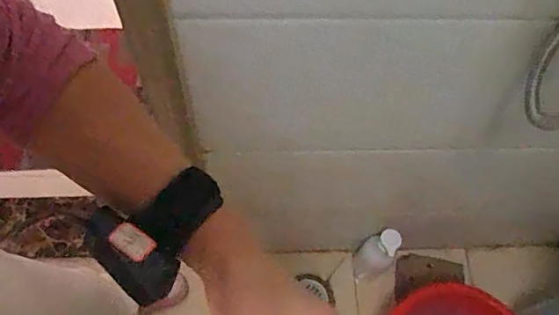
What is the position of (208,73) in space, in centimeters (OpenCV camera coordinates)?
(-8.9, -10.5, 63.2)

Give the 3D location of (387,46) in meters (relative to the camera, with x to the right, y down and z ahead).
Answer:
(0.121, -0.125, 0.565)

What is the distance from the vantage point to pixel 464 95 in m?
0.657

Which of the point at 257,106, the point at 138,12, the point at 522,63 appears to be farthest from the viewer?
the point at 257,106

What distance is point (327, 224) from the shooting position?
42.75 inches

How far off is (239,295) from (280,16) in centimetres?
29.4

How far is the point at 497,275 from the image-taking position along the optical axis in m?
1.259

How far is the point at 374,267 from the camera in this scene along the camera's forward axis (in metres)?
1.191

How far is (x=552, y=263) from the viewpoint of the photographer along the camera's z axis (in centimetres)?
122.7

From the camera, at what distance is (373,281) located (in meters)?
1.233

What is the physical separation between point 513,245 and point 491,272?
91 millimetres

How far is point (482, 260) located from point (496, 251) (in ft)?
0.140

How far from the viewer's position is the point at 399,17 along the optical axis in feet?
1.692

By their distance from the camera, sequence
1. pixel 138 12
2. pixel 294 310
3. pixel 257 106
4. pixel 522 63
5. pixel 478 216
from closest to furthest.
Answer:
pixel 294 310
pixel 138 12
pixel 522 63
pixel 257 106
pixel 478 216

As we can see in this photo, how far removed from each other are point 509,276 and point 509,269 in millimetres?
21

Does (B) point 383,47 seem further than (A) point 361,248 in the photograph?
No

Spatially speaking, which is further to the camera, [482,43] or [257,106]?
[257,106]

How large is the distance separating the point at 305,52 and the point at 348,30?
60 mm

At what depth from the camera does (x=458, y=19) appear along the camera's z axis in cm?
52.3

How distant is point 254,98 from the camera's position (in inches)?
25.96

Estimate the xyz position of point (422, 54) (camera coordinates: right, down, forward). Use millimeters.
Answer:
(165, -119, 582)

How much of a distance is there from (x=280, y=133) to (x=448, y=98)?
9.18 inches
